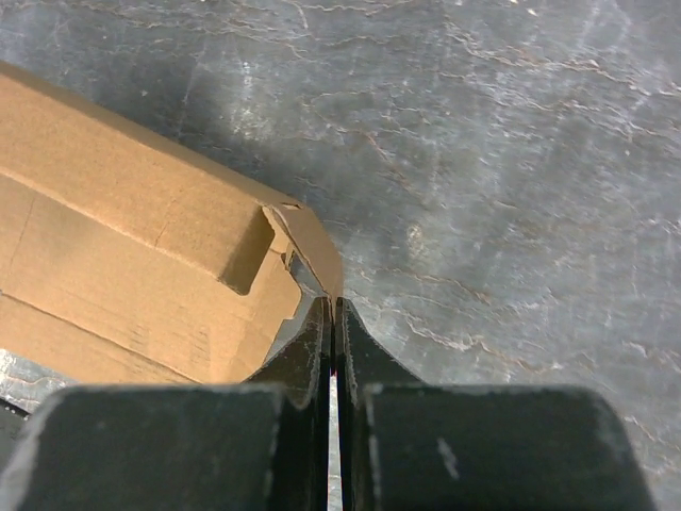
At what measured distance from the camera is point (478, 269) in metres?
0.223

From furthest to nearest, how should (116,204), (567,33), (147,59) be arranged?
(147,59) → (567,33) → (116,204)

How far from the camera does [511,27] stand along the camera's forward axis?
7.78 inches

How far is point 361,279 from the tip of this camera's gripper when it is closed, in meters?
0.082

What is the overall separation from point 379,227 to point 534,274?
0.283 ft

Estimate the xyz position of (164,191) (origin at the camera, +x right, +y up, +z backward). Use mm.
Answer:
(-47, 17, -111)

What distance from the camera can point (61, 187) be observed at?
0.110 m

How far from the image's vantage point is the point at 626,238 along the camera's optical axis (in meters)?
0.213

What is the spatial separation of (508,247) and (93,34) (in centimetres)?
24.5

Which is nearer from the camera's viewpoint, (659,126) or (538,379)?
(659,126)

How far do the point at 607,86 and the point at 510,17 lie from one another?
58mm

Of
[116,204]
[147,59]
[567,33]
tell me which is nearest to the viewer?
[116,204]

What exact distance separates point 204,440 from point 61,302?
210 mm

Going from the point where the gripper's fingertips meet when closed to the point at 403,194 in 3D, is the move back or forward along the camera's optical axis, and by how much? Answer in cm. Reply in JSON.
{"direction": "forward", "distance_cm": 6.9}

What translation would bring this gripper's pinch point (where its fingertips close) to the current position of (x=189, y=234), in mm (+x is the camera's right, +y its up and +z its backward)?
(-37, 24, 40)

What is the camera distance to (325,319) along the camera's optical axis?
123 mm

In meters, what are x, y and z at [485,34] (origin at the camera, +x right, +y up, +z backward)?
(0.071, 0.107, -0.199)

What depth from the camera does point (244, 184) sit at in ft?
0.416

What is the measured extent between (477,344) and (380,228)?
8.5cm

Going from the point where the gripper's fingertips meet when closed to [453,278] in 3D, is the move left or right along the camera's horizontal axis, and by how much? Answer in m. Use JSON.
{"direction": "right", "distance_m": 0.064}

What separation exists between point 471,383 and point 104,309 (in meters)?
0.199

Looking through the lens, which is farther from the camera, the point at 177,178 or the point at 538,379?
the point at 538,379

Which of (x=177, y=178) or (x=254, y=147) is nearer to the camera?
(x=177, y=178)

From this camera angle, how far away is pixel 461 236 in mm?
220

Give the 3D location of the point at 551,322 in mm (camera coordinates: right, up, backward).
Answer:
(116, -36, -225)

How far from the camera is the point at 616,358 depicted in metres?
0.226

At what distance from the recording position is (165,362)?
0.209 meters
